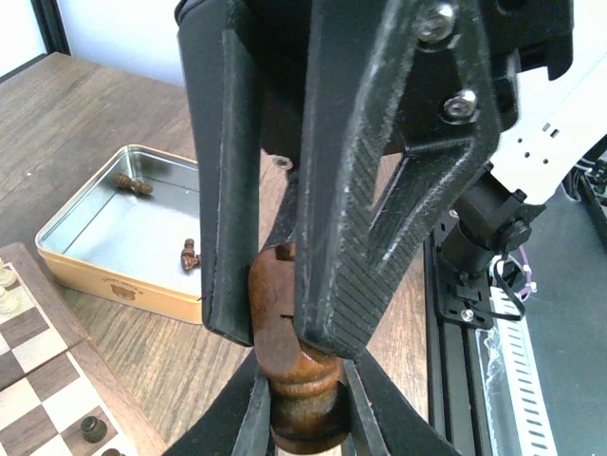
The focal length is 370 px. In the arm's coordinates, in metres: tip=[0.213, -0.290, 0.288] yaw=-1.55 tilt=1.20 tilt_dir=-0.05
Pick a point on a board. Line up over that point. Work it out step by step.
Board: at (58, 382)
Spot straight below the gripper: (309, 366)
Offset right in the picture ≈ -0.166 m
Offset up in the picture ≈ 0.079 m, ignoring height (the point only appears below the landing spot because of the viewpoint)
Picture right, in the arm's axes = (cos(yaw), sin(yaw)) = (cos(-1.55), sin(-1.55)) = (0.021, -1.000)
Picture up, in the arm's axes = (-sin(yaw), cos(yaw)) = (1.000, 0.021)
Move = offset right × picture right + offset up × picture up = -0.166 × (0.021, -1.000) + 0.079 × (1.000, 0.021) = (0.076, 0.168) m
Goal = tip + move = (0.213, -0.290) + (0.076, 0.168) = (0.289, -0.122) m
Distance to move = √(0.076² + 0.168²) = 0.184 m
Lined up to begin with (within 0.02 m)? 0.184 ≥ 0.02, so no
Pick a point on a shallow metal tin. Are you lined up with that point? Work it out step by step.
Shallow metal tin: at (120, 235)
Spot straight below the gripper: (309, 366)
Offset right in the picture ≈ -0.179 m
Offset up in the picture ≈ 0.261 m
Picture right, in the arm's axes = (cos(yaw), sin(yaw)) = (cos(-1.55), sin(-1.55)) = (0.021, -1.000)
Picture up, in the arm's axes = (-sin(yaw), cos(yaw)) = (1.000, 0.021)
Move = offset right × picture right + offset up × picture up = -0.179 × (0.021, -1.000) + 0.261 × (1.000, 0.021) = (0.257, 0.184) m
Goal = tip + move = (0.213, -0.290) + (0.257, 0.184) = (0.470, -0.106) m
Distance to move = √(0.257² + 0.184²) = 0.316 m
Lined up (within 0.02 m)? 0.316 ≥ 0.02, so no
